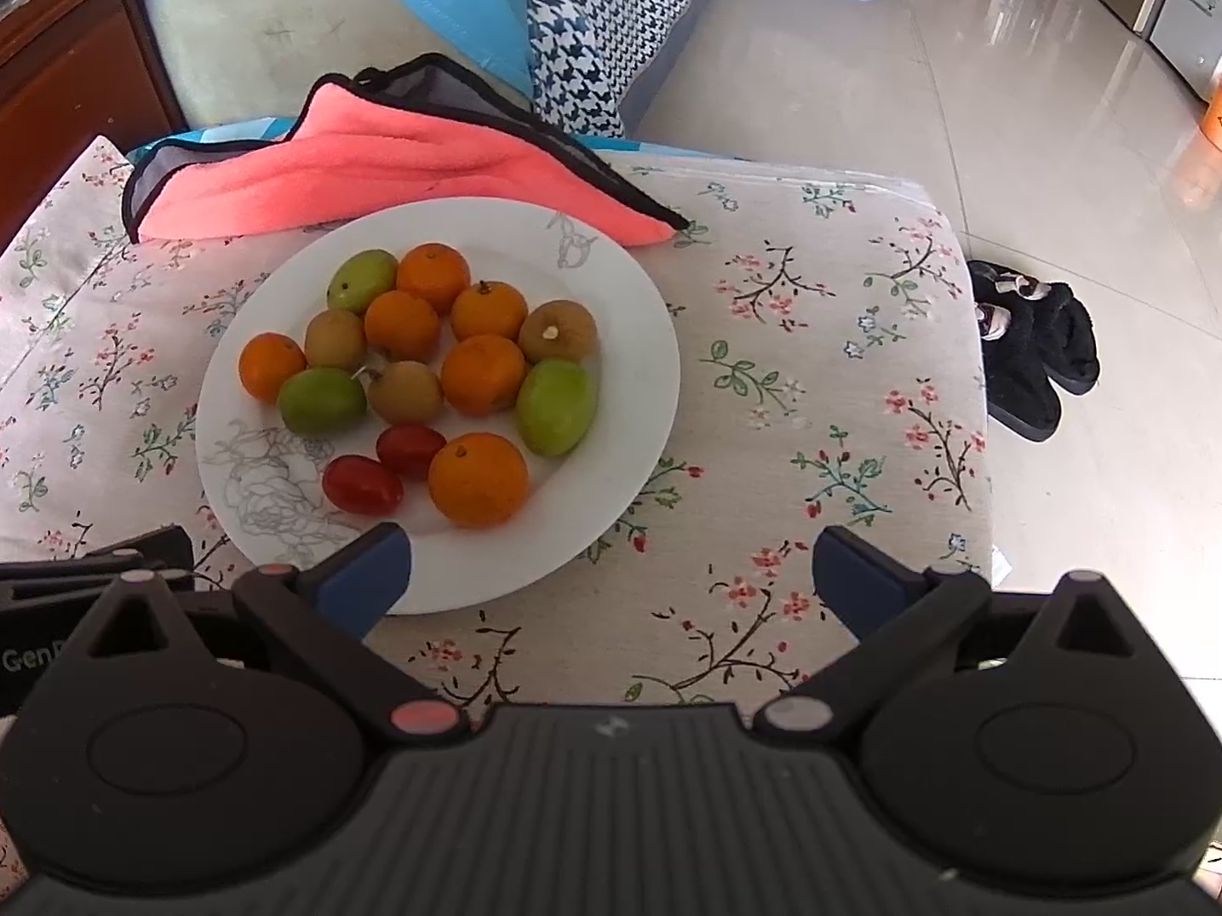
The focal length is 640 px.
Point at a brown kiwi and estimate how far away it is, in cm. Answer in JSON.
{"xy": [559, 329], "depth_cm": 23.5}
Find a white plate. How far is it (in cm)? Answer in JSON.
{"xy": [261, 476], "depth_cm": 21.7}
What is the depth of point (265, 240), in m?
0.313
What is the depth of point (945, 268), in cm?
30.5
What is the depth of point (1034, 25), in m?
1.445
